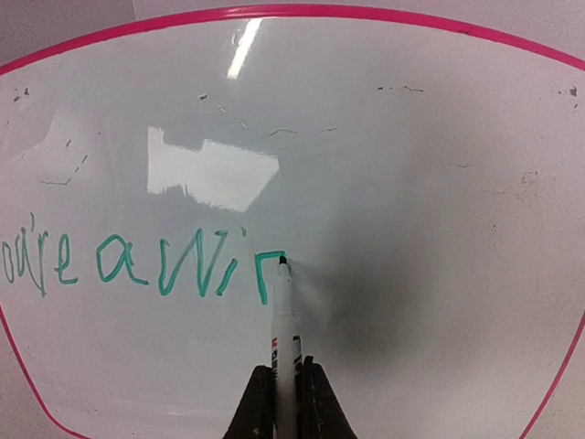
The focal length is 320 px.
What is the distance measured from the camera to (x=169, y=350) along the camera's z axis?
154 mm

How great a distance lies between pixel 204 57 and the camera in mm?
113

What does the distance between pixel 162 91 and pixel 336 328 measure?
0.13m

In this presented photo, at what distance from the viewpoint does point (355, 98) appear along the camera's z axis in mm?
114

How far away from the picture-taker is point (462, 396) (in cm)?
15.1

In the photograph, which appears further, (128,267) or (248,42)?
(128,267)

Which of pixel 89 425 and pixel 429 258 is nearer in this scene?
pixel 429 258

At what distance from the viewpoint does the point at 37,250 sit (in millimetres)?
145

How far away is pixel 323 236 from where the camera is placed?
0.13 meters

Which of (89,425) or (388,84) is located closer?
(388,84)

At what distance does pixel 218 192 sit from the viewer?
128mm

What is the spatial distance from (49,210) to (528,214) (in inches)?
9.64

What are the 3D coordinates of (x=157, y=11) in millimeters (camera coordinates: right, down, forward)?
(-56, -92, 109)

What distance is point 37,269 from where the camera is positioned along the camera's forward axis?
0.15 m

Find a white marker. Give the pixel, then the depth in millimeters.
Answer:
(286,329), 102 millimeters

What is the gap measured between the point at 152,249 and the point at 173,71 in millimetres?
80

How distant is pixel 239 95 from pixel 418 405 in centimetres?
19.0

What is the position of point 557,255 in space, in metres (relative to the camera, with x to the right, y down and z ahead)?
(0.145, 0.018, 0.125)
